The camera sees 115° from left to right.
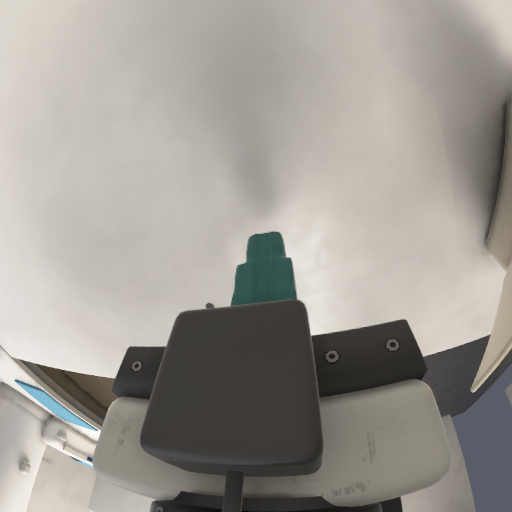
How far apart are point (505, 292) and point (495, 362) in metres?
0.086

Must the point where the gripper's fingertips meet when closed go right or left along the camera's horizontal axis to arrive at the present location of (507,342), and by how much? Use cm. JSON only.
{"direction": "right", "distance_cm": 11.2}

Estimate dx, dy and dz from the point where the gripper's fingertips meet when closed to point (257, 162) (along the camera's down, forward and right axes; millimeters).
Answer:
(-61, 7, -7)

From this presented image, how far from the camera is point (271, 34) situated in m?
0.115

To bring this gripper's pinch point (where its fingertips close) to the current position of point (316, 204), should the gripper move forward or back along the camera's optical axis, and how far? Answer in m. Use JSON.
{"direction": "forward", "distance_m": 0.022}

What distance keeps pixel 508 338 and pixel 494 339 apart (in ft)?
0.133

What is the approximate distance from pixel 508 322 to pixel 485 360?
0.030m

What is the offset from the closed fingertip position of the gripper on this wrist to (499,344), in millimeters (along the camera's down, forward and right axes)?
(50, -71, 123)

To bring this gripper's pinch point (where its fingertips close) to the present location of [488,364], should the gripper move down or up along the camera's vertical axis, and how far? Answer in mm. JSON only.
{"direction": "down", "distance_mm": 62}

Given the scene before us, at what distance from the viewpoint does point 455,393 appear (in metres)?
2.510

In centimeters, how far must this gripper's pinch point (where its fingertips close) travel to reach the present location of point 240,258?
5.6

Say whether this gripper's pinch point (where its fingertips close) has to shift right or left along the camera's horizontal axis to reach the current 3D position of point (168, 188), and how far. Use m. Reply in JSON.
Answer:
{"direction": "left", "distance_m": 0.072}

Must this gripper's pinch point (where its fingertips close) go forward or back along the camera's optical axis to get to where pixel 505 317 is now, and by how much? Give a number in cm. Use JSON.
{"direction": "back", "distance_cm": 6.0}

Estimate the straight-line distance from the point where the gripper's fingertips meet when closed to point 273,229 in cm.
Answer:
4.0

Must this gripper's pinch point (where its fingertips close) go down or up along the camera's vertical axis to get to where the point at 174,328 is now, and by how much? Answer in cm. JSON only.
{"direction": "down", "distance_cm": 1.9}

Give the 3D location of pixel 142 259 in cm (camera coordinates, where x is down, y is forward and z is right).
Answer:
(0.3, 21.4, -10.2)

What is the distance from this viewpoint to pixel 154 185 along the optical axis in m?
0.175

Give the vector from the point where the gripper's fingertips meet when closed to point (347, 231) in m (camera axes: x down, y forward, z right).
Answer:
(-0.017, 0.034, 0.064)

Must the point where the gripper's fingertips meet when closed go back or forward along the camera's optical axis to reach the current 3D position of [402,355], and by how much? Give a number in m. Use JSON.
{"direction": "back", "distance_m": 0.100}

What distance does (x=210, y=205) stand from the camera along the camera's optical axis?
0.604ft
